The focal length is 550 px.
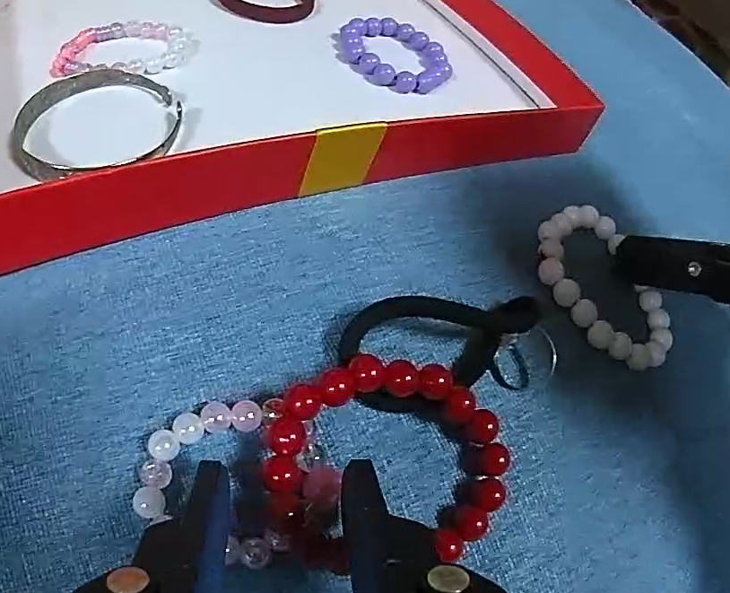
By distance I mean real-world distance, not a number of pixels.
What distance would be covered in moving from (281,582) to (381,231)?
0.116 m

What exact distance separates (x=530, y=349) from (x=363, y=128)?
88 mm

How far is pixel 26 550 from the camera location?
104 mm

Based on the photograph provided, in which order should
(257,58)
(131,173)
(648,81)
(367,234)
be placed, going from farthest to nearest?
(648,81) → (257,58) → (367,234) → (131,173)

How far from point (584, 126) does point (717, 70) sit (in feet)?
2.366

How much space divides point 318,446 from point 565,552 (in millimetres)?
80

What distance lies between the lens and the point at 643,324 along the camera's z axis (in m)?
0.197

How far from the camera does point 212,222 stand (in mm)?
171

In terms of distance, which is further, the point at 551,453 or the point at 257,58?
the point at 257,58

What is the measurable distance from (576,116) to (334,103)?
0.106 m

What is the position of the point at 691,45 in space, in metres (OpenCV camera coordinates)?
(0.560, -0.420, 0.735)

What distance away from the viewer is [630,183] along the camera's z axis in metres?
0.254

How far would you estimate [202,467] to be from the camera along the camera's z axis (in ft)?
0.361

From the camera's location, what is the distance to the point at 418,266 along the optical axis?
182mm

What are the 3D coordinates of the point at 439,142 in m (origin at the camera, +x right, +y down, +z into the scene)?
(0.028, -0.056, 0.195)

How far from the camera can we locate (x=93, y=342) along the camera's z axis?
5.45 inches

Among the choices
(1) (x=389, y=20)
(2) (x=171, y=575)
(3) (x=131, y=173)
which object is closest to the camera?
(2) (x=171, y=575)

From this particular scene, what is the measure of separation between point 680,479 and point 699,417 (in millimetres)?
30

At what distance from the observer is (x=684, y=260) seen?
0.560 feet

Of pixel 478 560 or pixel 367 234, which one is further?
pixel 367 234

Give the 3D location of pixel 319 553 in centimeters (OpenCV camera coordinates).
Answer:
(-0.9, 6.1, 12.0)

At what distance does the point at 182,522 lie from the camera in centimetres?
8.8

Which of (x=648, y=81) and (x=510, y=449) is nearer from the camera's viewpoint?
(x=510, y=449)
